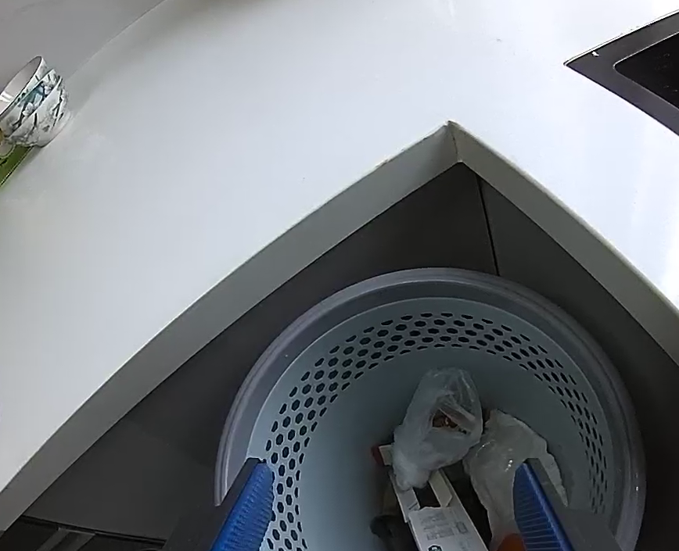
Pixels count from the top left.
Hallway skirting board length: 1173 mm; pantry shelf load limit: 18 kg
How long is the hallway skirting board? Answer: 1173 mm
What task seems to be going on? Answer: Possibly putting trash in the bin, or taking something out of it
How much distance lies between the grey perforated trash basket seen at x=617, y=445 and the surface at x=183, y=165, point to point? Answer: My estimate is 36.6 cm.
the grey perforated trash basket seen at x=617, y=445 further than 11 cm from cam
(yes/no) Answer: Yes
Where along the depth axis is the surface at x=224, y=32, counting from the camera? Answer: Roughly 51.6 cm.
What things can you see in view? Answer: Countertop, bowls, perforated bin with trash, black-edged fixture, blue-padded gripper fingers
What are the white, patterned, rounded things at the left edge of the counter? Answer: Stacked bowls
